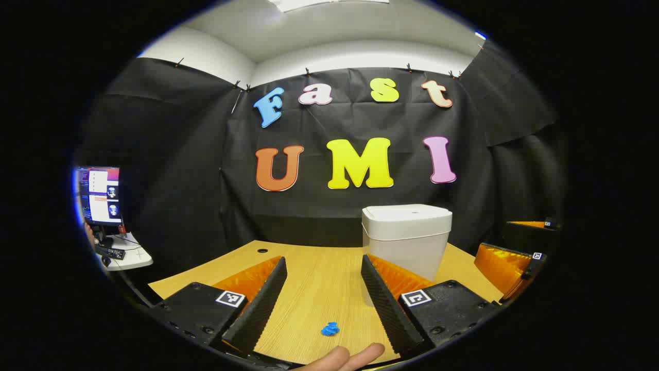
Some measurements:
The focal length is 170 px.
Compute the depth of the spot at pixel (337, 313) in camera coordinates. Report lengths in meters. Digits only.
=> 0.26
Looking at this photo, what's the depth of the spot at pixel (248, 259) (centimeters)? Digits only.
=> 51
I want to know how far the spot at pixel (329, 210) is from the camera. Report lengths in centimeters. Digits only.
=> 82
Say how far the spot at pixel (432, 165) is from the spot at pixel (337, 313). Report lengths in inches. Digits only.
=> 33
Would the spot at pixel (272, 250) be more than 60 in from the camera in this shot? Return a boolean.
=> False
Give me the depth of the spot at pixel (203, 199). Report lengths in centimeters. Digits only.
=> 77
